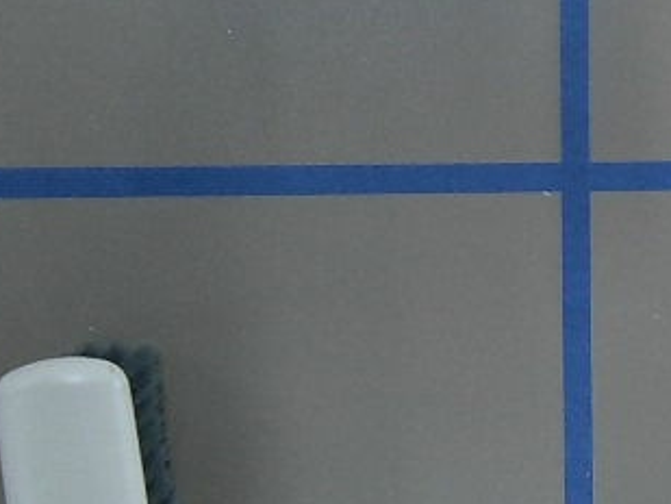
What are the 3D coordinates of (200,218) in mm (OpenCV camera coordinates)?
(-45, -11, 347)

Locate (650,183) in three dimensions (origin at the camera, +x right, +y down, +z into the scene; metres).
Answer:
(0.108, -0.024, 0.340)

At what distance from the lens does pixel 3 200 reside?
351mm

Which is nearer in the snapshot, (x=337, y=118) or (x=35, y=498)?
(x=35, y=498)

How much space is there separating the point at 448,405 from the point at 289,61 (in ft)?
0.419

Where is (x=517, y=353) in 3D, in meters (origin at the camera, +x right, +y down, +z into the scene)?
(0.062, 0.034, 0.339)

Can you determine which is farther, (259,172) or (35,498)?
(259,172)

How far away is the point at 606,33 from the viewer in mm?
343

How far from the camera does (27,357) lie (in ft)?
1.144

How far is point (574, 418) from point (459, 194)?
0.087 m

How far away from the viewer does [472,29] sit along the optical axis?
0.345 metres

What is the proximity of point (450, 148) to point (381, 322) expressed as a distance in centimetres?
6.4

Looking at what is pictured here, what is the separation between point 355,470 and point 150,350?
0.261ft

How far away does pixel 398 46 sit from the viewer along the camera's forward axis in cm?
34.6

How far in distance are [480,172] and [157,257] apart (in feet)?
0.370

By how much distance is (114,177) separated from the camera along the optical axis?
34.9cm

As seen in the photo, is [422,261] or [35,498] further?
[422,261]

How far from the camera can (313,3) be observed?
0.349 meters

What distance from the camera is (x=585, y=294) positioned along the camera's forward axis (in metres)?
0.339

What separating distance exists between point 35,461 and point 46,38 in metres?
0.141

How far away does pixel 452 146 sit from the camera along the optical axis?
13.53 inches
